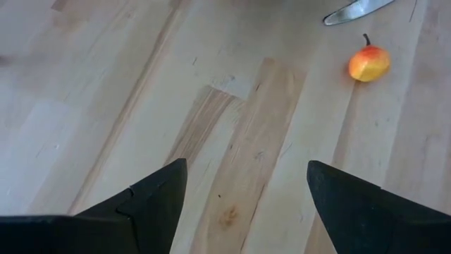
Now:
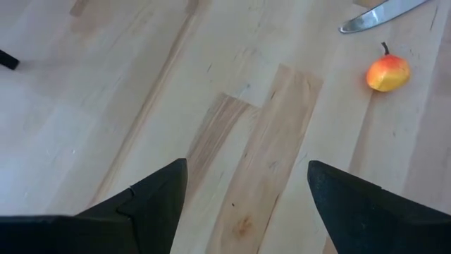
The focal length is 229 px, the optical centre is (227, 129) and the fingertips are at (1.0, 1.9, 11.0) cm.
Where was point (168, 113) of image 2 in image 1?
[154, 106]
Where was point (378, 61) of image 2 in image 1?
[360, 52]
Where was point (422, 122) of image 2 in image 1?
[403, 112]
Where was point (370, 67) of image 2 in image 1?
[351, 58]
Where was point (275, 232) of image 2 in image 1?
[261, 222]
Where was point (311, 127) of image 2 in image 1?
[296, 118]
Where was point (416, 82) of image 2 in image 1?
[396, 73]
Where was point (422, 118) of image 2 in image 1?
[402, 108]
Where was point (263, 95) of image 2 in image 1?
[248, 87]
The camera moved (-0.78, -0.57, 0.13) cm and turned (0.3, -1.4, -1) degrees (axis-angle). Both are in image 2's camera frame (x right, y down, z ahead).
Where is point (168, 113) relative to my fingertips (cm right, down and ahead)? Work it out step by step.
In image 1: (154, 106)
Lens distortion: small
Without the rotation = (154, 106) rotated by (-0.3, 1.4, 1) degrees = (161, 106)
Disparity in x = 161 − 168 = -7 px, too small to triangulate
Depth ≈ 20.5 cm
Right of the camera = (x − centre x) × depth / focal length = (168 − 227) × 20.5 / 229 = -5.3 cm
Down from the camera = (y − centre y) × depth / focal length = (113 − 129) × 20.5 / 229 = -1.4 cm
From the fingertips = (right, down, depth) − fingertips = (-5.3, -1.4, 20.5) − (1.0, 1.9, 11.0) = (-6.3, -3.3, 9.5) cm
Between the fingers? no
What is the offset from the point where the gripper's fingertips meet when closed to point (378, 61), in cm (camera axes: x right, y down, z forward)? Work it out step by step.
In image 1: (360, 52)
Lens distortion: small
Without the rotation = (360, 52) rotated by (-0.3, 1.4, 1) degrees = (369, 55)
Disparity in x = 369 − 378 = -9 px, too small to triangulate
Depth ≈ 19.1 cm
Right of the camera ≈ 12.8 cm
Down from the camera ≈ -5.7 cm
From the fingertips = (right, down, depth) − fingertips = (12.8, -5.7, 19.1) − (1.0, 1.9, 11.0) = (11.8, -7.6, 8.1) cm
Between the fingers? no
